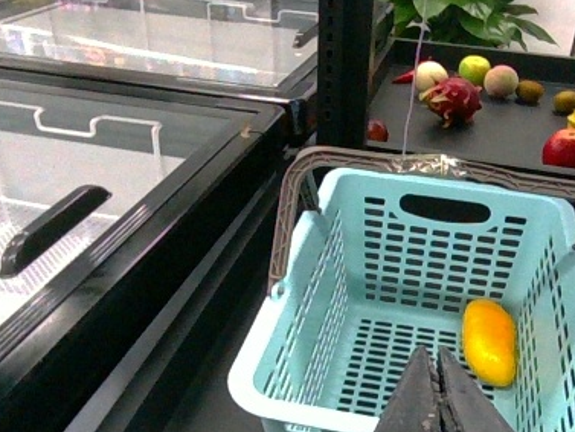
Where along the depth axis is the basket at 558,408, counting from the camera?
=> 48.6 cm
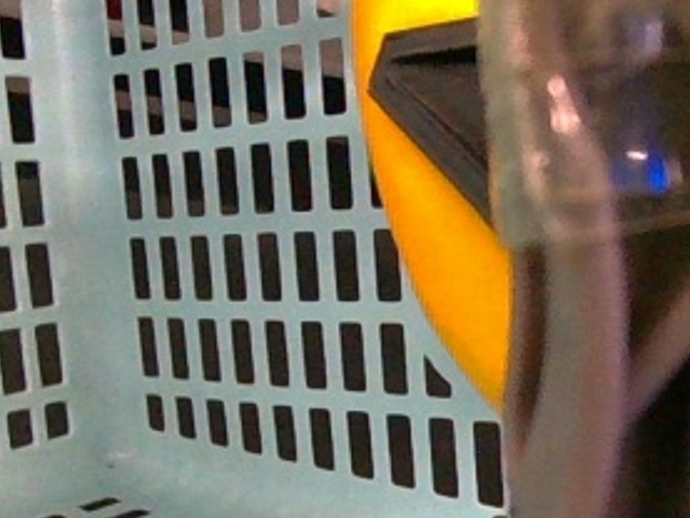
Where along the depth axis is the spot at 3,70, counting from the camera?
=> 34.2 cm
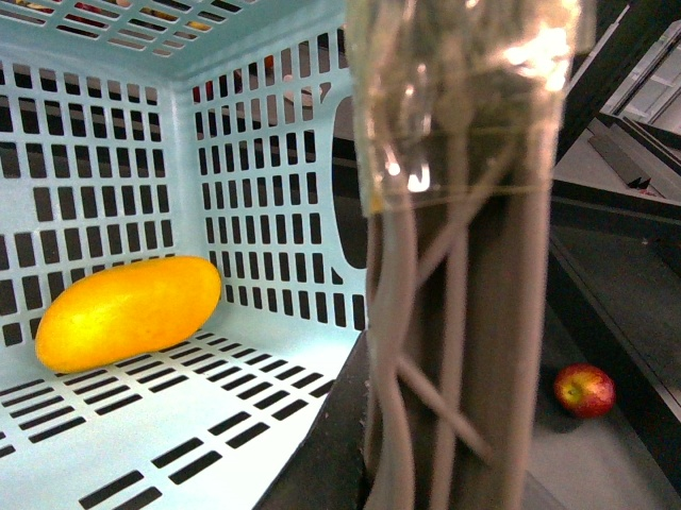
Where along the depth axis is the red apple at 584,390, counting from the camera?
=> 61.3 cm
